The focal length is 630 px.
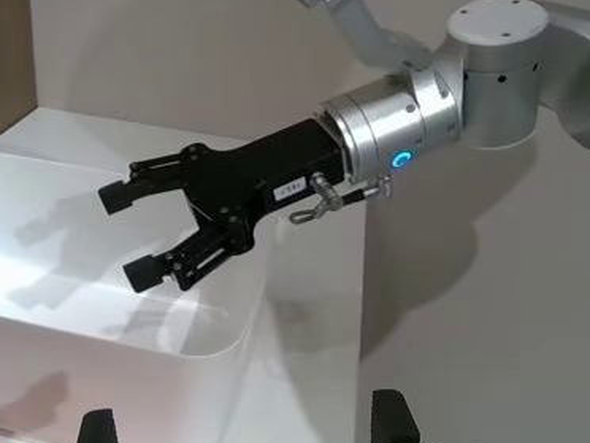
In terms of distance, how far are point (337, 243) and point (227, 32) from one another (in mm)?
326

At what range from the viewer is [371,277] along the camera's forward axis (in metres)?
0.990

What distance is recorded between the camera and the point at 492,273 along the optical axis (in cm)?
96.5

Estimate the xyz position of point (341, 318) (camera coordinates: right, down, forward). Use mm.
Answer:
(41, 87, 573)

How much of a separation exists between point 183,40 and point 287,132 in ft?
1.542

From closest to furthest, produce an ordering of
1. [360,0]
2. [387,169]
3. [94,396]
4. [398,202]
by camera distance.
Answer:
[360,0], [94,396], [387,169], [398,202]

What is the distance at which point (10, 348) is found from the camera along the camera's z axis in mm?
358

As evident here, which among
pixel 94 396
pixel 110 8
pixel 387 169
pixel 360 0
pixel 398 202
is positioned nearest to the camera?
pixel 360 0

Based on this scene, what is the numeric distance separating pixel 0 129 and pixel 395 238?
58.4 centimetres

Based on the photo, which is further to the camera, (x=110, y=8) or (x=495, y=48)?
(x=110, y=8)

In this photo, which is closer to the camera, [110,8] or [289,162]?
[289,162]

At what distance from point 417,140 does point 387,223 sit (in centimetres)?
55.0

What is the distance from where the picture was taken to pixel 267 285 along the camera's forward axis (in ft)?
1.961

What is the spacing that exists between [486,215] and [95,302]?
0.589 meters

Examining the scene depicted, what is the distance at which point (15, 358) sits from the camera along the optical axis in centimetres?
36.2

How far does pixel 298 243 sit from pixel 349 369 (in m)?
0.185

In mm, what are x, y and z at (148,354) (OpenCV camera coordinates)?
(-82, 75, 343)

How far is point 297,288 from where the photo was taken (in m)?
0.601

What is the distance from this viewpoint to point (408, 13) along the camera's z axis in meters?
0.777

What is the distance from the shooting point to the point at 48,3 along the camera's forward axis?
0.812 m

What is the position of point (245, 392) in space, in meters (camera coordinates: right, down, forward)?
(-0.039, 0.130, 0.476)

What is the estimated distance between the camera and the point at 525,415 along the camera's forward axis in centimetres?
108.6

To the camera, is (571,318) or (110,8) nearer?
(110,8)
